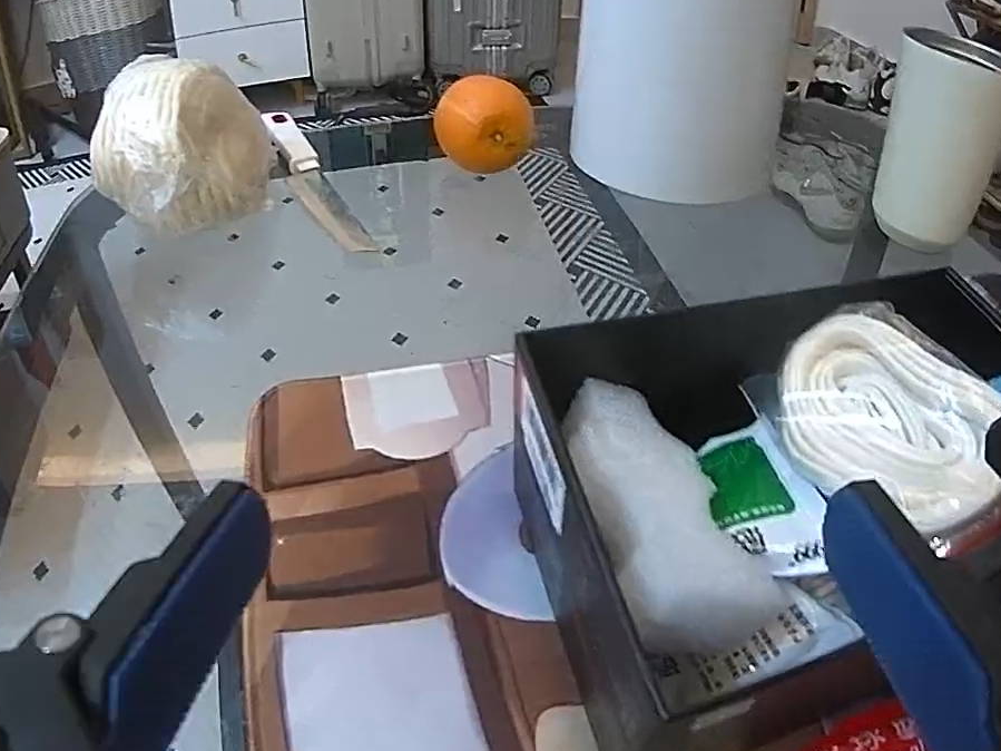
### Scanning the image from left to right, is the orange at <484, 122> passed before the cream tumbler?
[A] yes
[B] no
A

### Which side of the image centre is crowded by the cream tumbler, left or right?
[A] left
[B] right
B

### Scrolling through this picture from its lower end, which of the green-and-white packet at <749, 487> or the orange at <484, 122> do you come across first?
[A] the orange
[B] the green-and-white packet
B

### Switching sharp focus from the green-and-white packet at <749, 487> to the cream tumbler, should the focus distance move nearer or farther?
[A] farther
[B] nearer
A

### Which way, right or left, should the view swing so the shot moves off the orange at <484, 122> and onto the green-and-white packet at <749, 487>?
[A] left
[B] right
B

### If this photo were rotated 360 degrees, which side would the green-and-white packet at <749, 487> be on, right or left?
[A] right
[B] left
A

